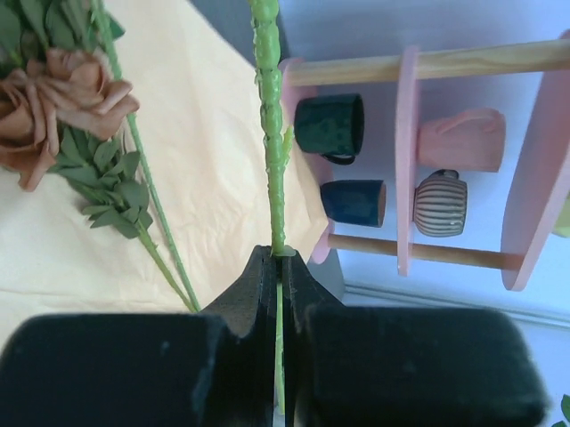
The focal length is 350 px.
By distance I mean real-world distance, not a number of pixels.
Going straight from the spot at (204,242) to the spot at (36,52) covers 8.9 inches.
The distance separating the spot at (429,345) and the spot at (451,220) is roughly 22.4 inches.
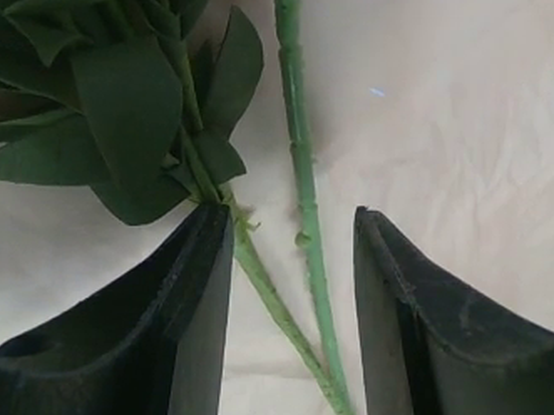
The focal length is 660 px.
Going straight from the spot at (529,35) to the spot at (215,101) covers 3.8 inches.
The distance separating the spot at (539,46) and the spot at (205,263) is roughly 4.8 inches.
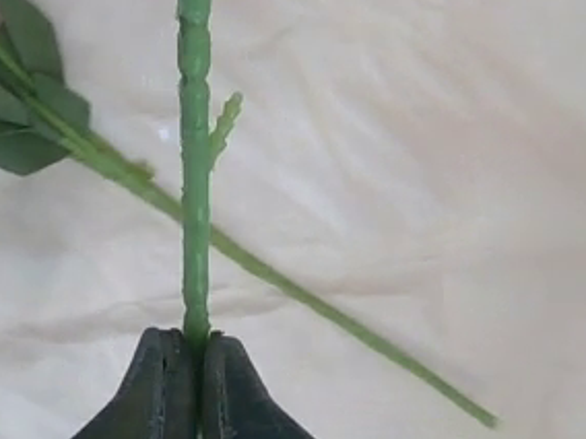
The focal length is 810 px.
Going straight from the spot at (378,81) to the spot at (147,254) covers 3.9 inches.
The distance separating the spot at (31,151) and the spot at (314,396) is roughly 5.1 inches.
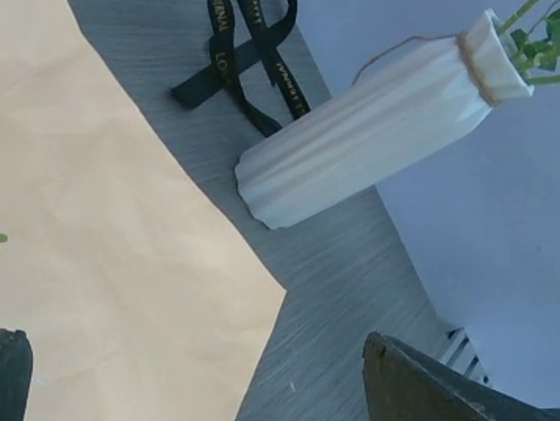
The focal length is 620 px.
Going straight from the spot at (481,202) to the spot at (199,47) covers 16.1 inches.
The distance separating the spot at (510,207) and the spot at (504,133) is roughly 3.5 inches.
